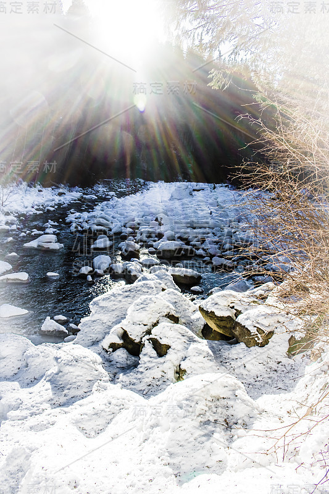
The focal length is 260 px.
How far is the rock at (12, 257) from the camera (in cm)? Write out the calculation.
Endpoints: (5, 257), (19, 257)
True size ≈ 33.3 cm
Size in the image = 19 - 5 = 14 px
Distance from the camera = focal length * true size / size in the image = 260 * 33.3 / 14 = 618.4 cm
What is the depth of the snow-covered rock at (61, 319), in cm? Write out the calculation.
Endpoints: (53, 316), (68, 321)
True size ≈ 24.6 cm
Size in the image = sqrt((68 - 53)^2 + (321 - 316)^2) = 16 px
Distance from the camera = focal length * true size / size in the image = 260 * 24.6 / 16 = 399.8 cm
